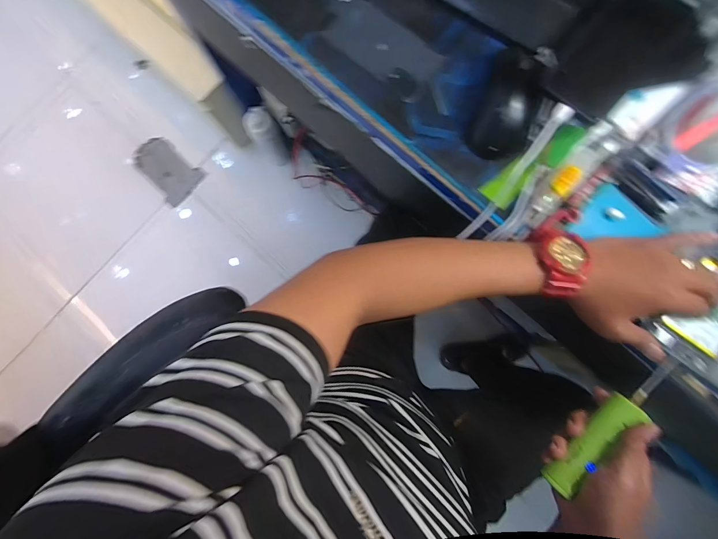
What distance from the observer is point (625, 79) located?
0.365 meters

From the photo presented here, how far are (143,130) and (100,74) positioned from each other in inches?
10.46

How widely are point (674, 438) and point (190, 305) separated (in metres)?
0.807

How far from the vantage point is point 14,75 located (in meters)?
1.512

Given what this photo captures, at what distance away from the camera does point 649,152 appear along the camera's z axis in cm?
37.4

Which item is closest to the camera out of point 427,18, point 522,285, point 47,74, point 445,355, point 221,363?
point 221,363

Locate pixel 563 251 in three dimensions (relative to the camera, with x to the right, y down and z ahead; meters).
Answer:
(0.205, -0.018, 0.353)

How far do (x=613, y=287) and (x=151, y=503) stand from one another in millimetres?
406

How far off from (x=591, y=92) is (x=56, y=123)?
2.098m

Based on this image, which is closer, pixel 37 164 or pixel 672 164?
pixel 672 164

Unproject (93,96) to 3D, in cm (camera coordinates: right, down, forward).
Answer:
(-121.3, -79.3, 161.0)

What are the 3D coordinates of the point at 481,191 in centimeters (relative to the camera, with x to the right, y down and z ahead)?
(14.4, -9.1, 41.4)

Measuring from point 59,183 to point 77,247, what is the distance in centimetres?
31.2

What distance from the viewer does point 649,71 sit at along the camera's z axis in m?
0.367

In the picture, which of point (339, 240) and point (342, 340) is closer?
point (342, 340)

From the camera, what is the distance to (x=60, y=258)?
1717 mm

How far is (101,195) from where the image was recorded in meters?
1.824

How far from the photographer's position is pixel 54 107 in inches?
61.92

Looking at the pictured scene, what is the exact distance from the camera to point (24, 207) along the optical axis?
5.228ft

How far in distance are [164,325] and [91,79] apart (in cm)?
169.7

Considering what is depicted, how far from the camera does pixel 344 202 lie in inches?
46.32

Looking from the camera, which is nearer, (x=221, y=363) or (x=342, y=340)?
(x=221, y=363)

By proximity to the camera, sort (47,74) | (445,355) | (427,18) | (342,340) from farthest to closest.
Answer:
(47,74), (445,355), (427,18), (342,340)
